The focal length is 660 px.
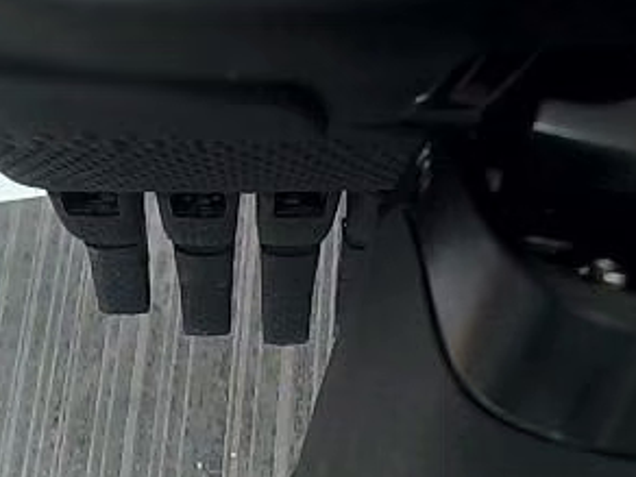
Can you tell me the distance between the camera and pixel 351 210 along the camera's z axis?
109 mm

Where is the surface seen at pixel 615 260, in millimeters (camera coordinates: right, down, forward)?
(27, 2, 63)

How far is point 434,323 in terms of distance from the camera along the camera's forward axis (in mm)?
61

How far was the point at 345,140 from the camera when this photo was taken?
0.069 metres

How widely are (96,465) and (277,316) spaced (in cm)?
47.1

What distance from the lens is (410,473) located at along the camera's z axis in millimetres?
63

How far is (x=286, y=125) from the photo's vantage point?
0.066 m

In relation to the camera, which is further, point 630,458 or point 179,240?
point 179,240

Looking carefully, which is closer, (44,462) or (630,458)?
(630,458)

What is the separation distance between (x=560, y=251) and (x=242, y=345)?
50.0 centimetres

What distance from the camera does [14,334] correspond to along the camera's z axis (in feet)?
2.001

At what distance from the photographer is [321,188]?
0.266 ft

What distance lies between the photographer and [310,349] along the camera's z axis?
0.529 m

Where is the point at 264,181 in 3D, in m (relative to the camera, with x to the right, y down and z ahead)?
(-0.007, -0.007, 0.082)

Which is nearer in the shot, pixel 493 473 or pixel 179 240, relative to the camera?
pixel 493 473

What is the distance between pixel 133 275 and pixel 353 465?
0.284 feet

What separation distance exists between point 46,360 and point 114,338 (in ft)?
0.239

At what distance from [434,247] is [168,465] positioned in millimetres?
525

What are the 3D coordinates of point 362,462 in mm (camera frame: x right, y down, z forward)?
(5, 24, 69)

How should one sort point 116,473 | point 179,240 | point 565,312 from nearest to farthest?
point 565,312, point 179,240, point 116,473

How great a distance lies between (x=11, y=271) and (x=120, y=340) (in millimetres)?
149

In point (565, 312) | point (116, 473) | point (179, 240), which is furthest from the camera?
point (116, 473)

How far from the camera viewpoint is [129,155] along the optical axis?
8.1 cm
